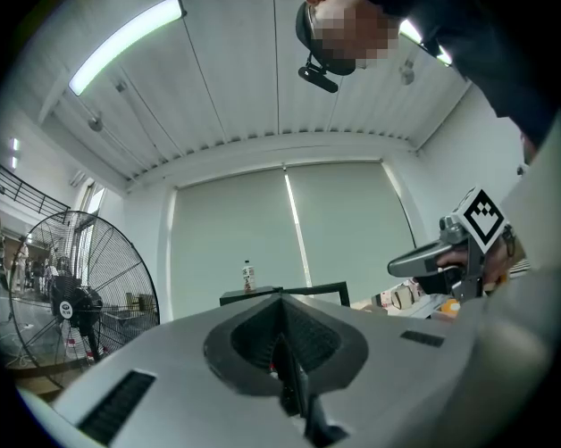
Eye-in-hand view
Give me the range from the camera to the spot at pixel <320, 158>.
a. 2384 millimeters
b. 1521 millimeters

b.

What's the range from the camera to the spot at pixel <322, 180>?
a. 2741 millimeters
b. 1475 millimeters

b.

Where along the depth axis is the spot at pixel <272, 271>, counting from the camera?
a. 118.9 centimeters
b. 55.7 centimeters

a.

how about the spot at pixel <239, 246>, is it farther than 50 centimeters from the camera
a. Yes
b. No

a.

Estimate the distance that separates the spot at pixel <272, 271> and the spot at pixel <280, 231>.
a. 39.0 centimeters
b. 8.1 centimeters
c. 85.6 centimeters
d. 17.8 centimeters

a.

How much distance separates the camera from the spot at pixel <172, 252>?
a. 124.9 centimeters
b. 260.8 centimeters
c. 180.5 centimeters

a.

